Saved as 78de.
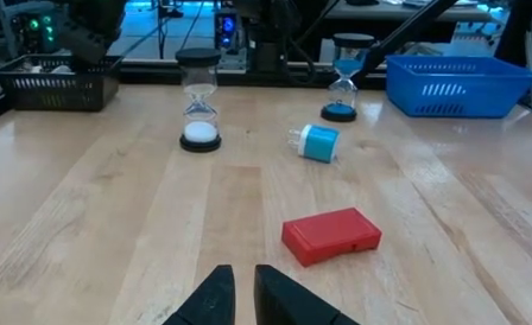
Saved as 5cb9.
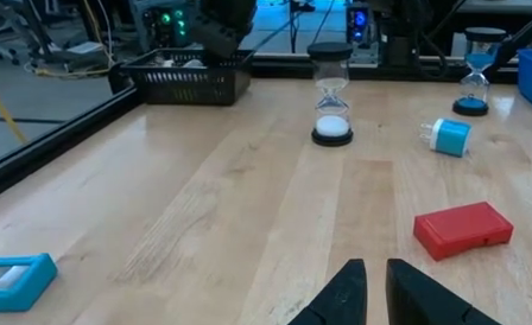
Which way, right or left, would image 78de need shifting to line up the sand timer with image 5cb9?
Right.
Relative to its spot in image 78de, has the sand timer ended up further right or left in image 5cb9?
Right.
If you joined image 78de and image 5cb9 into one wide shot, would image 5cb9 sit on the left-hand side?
Yes.
